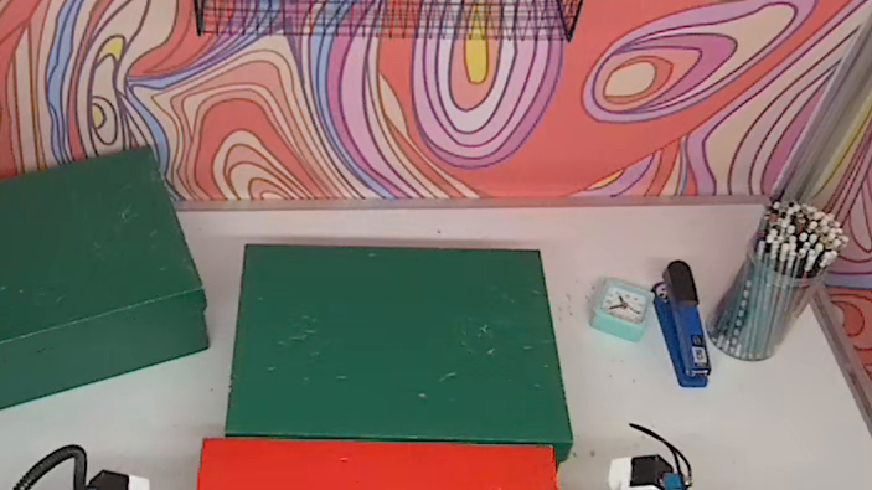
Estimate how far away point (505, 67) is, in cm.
111.3
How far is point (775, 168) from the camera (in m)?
1.232
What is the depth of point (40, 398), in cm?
103.9
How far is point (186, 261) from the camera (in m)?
1.014
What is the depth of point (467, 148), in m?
1.202
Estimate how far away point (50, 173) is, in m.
1.236
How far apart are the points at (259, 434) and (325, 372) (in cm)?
9.5
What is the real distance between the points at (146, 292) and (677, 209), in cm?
75.9
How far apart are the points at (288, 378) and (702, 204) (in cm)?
70.4
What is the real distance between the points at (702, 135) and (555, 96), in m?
0.218
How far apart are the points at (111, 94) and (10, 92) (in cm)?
12.4
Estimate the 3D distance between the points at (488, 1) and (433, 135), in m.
0.197
